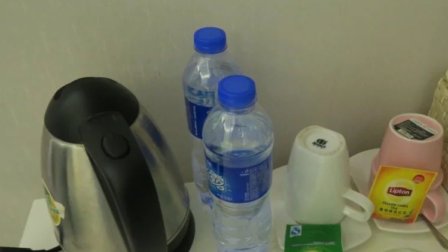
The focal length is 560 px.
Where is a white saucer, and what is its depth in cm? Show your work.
Pixel: (393, 225)
Endpoints: (349, 163), (441, 227)
Span in the image = √((441 - 349)² + (227 - 163)²) = 112 px
Real span ≈ 12.9 cm
Depth = focal length · real span / span in the image = 560 · 12.9 / 112 = 64.5 cm
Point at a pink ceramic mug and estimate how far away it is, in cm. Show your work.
Pixel: (415, 154)
Endpoints: (399, 115), (439, 221)
Span in the image = √((439 - 399)² + (221 - 115)²) = 113 px
Real span ≈ 12.0 cm
Depth = focal length · real span / span in the image = 560 · 12.0 / 113 = 59.5 cm
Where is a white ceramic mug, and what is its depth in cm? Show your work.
Pixel: (322, 180)
Endpoints: (305, 127), (336, 222)
Span in the image = √((336 - 305)² + (222 - 127)²) = 100 px
Real span ≈ 10.1 cm
Depth = focal length · real span / span in the image = 560 · 10.1 / 100 = 56.6 cm
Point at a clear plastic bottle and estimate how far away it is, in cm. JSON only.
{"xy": [239, 173], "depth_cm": 50.3}
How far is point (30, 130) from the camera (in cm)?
60.4
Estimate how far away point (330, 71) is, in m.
0.64
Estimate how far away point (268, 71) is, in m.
0.62
